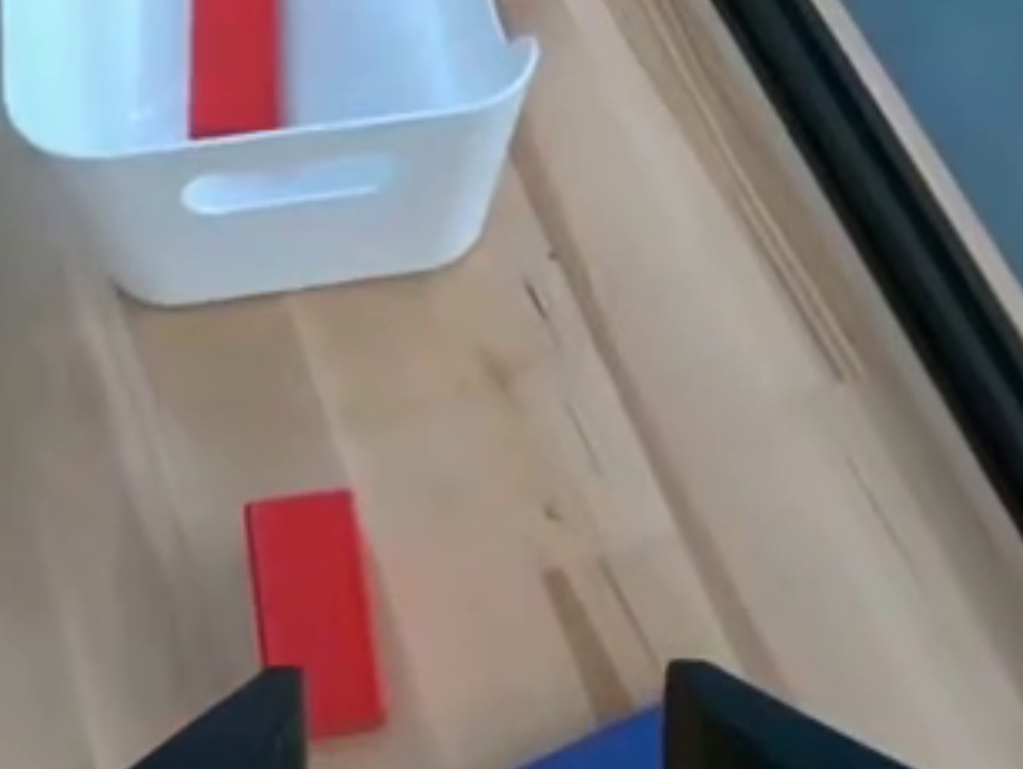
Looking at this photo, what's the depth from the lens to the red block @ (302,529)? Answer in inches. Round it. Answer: 11 inches
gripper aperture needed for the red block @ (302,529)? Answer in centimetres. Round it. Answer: 3 centimetres
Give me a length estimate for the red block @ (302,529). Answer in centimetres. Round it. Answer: 6 centimetres
